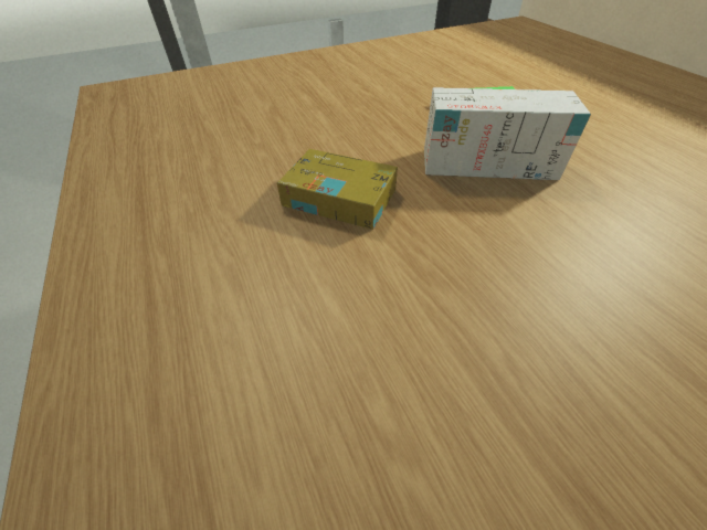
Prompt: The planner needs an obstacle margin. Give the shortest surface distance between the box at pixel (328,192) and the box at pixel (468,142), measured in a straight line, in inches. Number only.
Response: 2

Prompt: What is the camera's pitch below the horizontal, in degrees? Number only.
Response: 47

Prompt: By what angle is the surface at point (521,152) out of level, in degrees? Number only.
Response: 90

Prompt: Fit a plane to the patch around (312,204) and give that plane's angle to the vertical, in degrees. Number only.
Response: 0

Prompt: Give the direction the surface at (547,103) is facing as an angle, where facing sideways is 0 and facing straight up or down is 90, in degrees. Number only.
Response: 90

